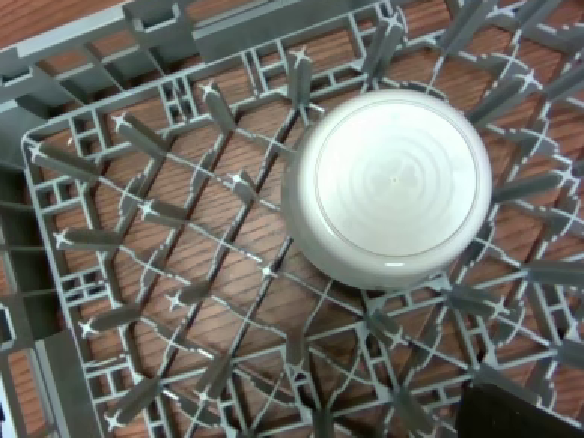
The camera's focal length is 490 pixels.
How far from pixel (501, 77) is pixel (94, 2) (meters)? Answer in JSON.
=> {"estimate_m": 0.301}
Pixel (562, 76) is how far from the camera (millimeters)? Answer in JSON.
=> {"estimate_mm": 327}
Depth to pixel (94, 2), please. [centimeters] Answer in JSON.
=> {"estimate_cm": 36.6}
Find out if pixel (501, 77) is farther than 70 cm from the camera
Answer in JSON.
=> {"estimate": false}
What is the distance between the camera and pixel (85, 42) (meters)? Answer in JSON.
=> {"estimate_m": 0.268}
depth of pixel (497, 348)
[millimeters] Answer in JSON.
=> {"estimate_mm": 333}
